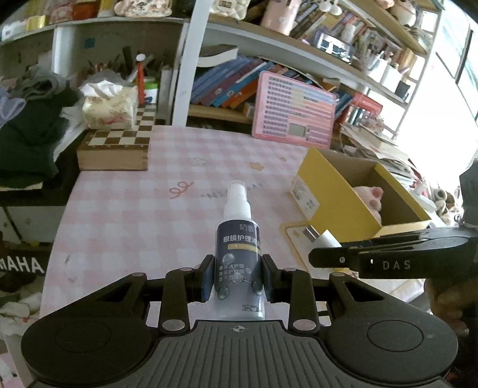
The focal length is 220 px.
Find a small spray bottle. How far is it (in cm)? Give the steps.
Location: (239, 253)
Endpoints: (215, 251), (259, 249)
Apparent size = √((259 - 215)² + (251 - 249)²) = 44 px
Physical size ≈ 2.9 cm
Distance = focal length · physical size / apparent size = 220 · 2.9 / 44 = 14.5 cm
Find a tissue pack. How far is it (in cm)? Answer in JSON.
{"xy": [107, 104], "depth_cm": 35.7}
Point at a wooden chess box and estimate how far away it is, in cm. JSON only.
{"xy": [116, 149], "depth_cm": 35.7}
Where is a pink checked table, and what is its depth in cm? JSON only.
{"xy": [134, 209], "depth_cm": 32.9}
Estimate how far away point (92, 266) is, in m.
0.236
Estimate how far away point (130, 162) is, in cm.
38.2
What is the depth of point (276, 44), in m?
0.600
